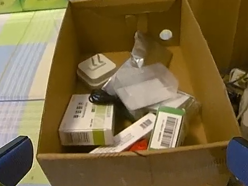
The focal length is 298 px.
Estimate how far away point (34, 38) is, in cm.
66.6
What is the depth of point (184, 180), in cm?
31.9
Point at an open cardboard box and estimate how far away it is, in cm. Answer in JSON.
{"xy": [131, 169], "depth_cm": 29.5}
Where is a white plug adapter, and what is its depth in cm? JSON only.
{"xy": [96, 71], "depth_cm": 52.1}
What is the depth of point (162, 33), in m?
0.58
